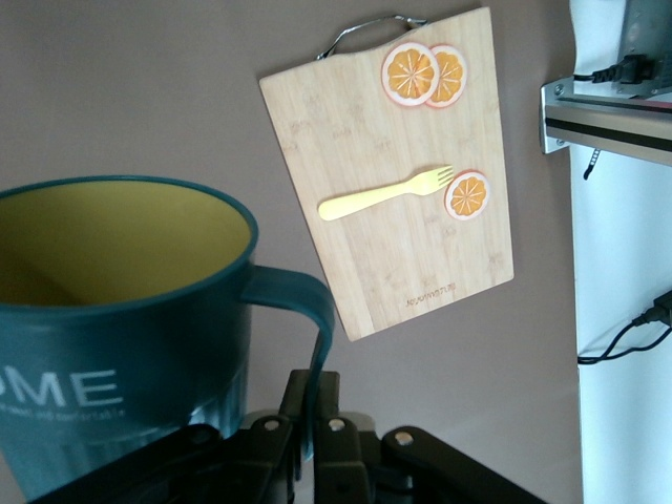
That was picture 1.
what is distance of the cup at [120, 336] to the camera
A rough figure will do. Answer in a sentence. The camera is separated from the cup at [120, 336] by 9 centimeters.
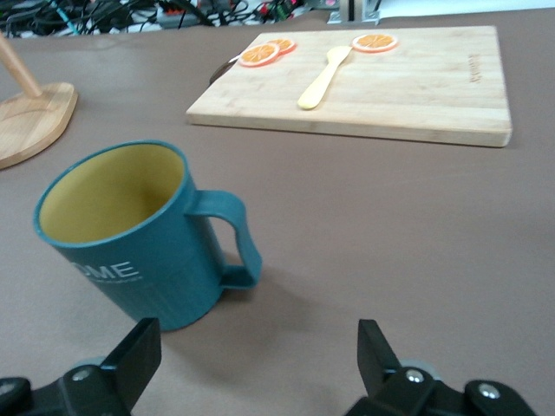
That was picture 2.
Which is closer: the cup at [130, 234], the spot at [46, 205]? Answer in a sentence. Checking the cup at [130, 234] against the spot at [46, 205], the one with less depth is the cup at [130, 234].
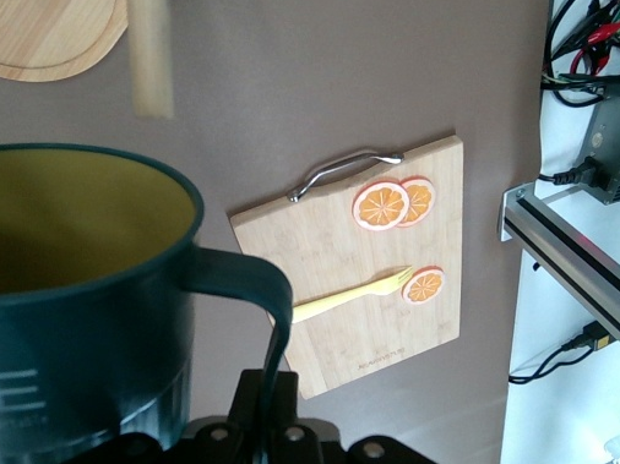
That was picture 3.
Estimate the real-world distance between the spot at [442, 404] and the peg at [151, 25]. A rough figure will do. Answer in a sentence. The distance from the spot at [442, 404] to the peg at [151, 25] is 85 centimeters.
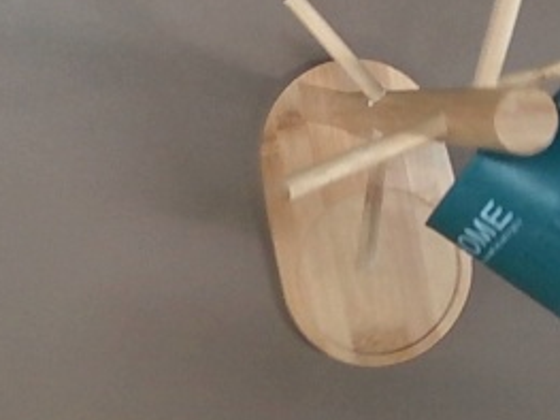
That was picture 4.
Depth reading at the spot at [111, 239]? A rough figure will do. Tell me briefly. The spot at [111, 239] is at a depth of 56 centimeters.
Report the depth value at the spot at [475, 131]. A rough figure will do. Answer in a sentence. The distance between the lens and the spot at [475, 131] is 31 centimeters.
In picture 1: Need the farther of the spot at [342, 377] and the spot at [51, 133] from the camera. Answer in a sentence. Depth comparison of the spot at [342, 377] and the spot at [51, 133]: the farther is the spot at [342, 377].
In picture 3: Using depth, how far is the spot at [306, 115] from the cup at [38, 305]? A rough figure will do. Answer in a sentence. The spot at [306, 115] and the cup at [38, 305] sit about 35 centimeters from each other.
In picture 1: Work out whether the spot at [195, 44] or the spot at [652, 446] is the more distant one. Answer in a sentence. Of the spot at [195, 44] and the spot at [652, 446], the camera is farther from the spot at [652, 446].
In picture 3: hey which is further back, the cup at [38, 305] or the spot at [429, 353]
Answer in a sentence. For the cup at [38, 305] versus the spot at [429, 353], the deeper object is the spot at [429, 353].
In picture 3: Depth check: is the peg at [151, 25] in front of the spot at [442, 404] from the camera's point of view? yes
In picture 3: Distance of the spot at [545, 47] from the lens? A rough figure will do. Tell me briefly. The depth of the spot at [545, 47] is 46 centimeters.
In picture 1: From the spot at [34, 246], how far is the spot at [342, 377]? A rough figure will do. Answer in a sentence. The direct distance between the spot at [34, 246] and the spot at [342, 377] works out to 49 centimeters.
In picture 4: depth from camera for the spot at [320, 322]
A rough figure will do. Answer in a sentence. The estimated depth of the spot at [320, 322] from the camera is 59 centimeters.
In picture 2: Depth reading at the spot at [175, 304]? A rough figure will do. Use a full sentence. The distance between the camera and the spot at [175, 304] comes out to 20 centimeters.
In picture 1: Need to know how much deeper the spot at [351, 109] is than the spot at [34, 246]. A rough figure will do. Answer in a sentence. The additional distance from the camera to the spot at [351, 109], beyond the spot at [34, 246], is 27 centimeters.
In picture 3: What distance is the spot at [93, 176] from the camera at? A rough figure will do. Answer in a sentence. In camera coordinates, the spot at [93, 176] has a depth of 14 centimeters.
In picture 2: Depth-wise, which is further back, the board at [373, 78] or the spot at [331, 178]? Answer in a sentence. When the board at [373, 78] and the spot at [331, 178] are compared by camera distance, the farther is the board at [373, 78].
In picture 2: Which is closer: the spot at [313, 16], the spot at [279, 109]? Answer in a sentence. Looking at the spot at [313, 16] and the spot at [279, 109], the camera sits closer to the spot at [279, 109].
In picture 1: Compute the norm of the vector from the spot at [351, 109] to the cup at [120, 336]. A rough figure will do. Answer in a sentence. Between the spot at [351, 109] and the cup at [120, 336], the distance is 36 centimeters.
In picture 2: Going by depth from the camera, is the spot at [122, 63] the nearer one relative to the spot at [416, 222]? no
